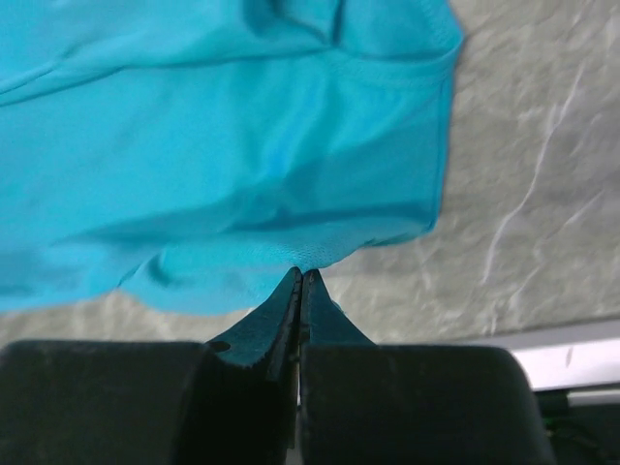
1. which of the spot at <130, 185> and the spot at <555, 131> does the camera see from farther away
spot at <130, 185>
2. What's the depth to the spot at <175, 94>? (Unit: centimetres)
24.1
3. Guess how far the spot at <591, 353> is from the lens. (Unit: centimetres)
22.2
4. In this image, is the spot at <366, 36> over 9 centimeters away from the camera? Reply YES or NO.
YES
5. camera to the spot at <40, 318> distance pls
(Unit: centimetres)
32.1
